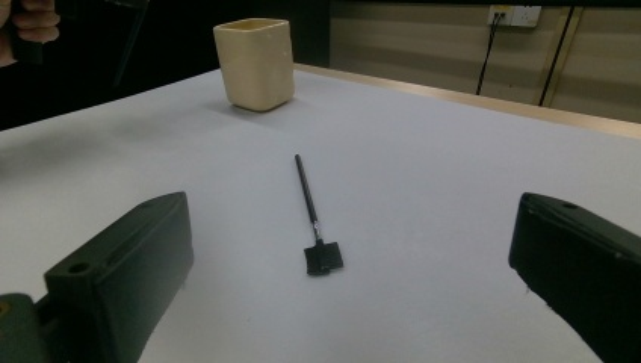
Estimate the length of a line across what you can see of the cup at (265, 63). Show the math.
Physical size ≈ 9.8 cm
Endpoints: (222, 68), (292, 61)
Size in pixels = √((292 − 222)² + (68 − 61)²) = 70 px
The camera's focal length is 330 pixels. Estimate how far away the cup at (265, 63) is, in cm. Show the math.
Distance from the camera = focal length × physical size / size in pixels = 330 × 9.8 / 70 = 46.2 cm
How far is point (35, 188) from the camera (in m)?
0.335
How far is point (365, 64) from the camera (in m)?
1.718
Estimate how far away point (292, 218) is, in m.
0.274
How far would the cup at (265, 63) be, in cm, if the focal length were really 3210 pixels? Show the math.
Distance from the camera = focal length × physical size / size in pixels = 3210 × 9.8 / 70 = 449.4 cm
